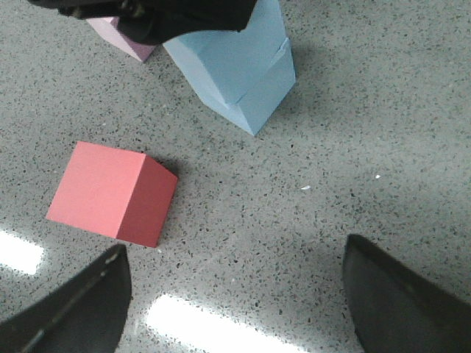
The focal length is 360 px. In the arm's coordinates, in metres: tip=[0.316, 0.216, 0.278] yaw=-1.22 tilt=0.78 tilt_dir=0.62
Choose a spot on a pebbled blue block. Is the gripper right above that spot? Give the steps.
Pebbled blue block: pixel (239, 71)
Spot straight below the gripper: (301, 294)
Error right in the image ≈ -0.017 m
Error up in the image ≈ 0.129 m
Image right, in the arm's axes = (cos(yaw), sin(yaw)) = (cos(-1.22), sin(-1.22)) = (0.344, -0.939)
Image up, in the arm's axes = (-sin(yaw), cos(yaw)) = (0.939, 0.344)
Move = error right · image right + error up · image up = -0.017 · (0.344, -0.939) + 0.129 · (0.939, 0.344) = (0.115, 0.060) m
Goal = tip + move = (0.316, 0.216) + (0.115, 0.060) = (0.431, 0.276) m
Distance to move = √(0.115² + 0.060²) = 0.130 m
Lined up (within 0.02 m)? 0.130 ≥ 0.02, so no
